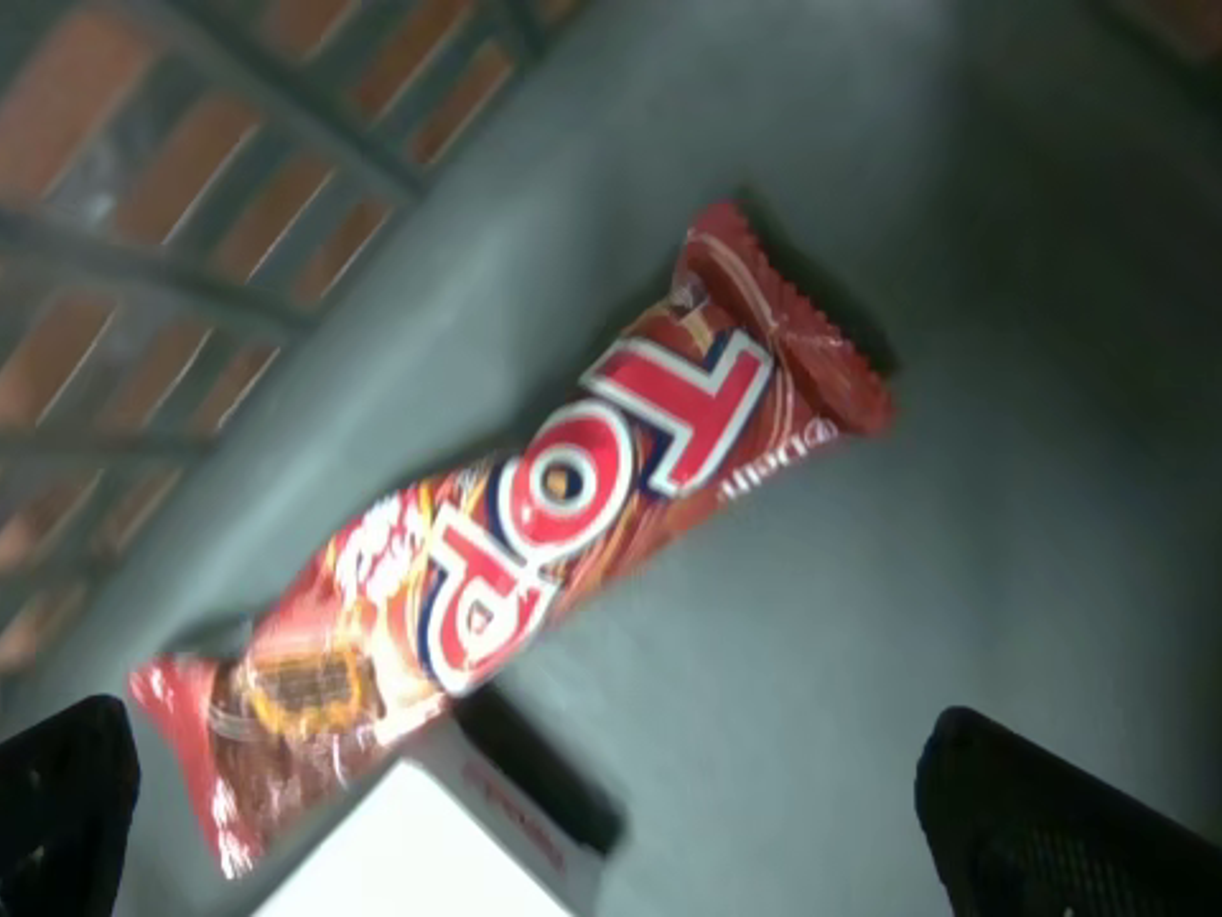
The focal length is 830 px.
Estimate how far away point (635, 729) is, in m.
0.180
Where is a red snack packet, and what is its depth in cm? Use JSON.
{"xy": [731, 383], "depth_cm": 14.8}
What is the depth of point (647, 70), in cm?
16.8
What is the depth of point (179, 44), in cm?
10.2
